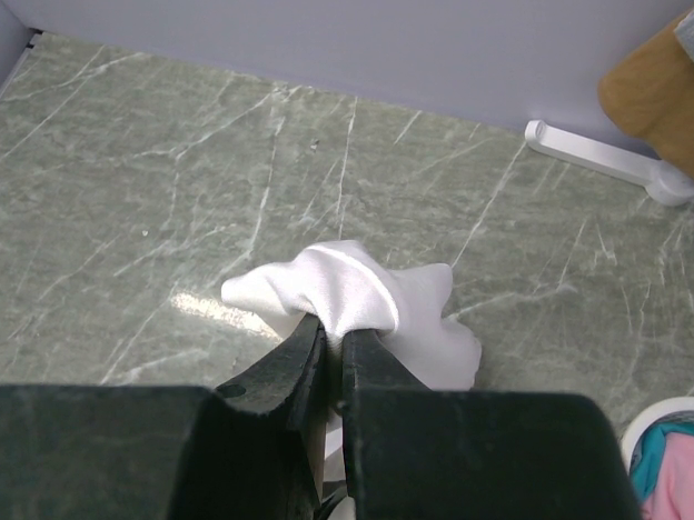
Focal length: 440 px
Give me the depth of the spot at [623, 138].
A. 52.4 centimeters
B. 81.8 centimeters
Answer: A.
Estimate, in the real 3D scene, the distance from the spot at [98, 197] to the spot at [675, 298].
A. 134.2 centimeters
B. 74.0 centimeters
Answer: B.
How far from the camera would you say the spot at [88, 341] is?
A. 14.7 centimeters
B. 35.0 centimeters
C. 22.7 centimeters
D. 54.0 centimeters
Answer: D.
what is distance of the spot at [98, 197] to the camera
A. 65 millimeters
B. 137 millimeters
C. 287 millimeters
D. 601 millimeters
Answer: D.
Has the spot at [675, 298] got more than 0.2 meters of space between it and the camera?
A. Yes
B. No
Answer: A.
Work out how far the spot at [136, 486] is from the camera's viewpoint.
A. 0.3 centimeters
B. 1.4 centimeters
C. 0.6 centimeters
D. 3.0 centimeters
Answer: D.
